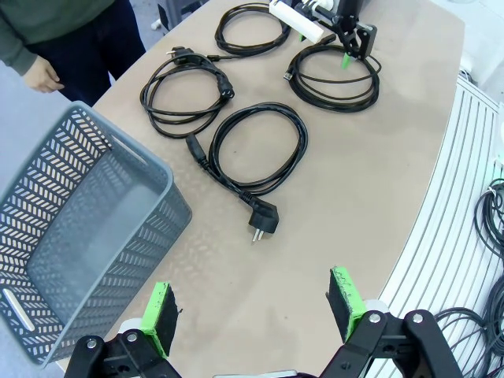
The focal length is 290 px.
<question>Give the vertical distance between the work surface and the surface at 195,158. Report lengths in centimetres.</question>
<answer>1.6</answer>
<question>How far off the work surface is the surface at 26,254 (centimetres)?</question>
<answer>1.7</answer>
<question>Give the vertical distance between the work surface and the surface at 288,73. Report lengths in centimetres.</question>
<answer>1.6</answer>
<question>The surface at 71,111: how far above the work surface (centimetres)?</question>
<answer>11.6</answer>
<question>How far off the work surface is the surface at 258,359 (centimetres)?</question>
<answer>0.0</answer>
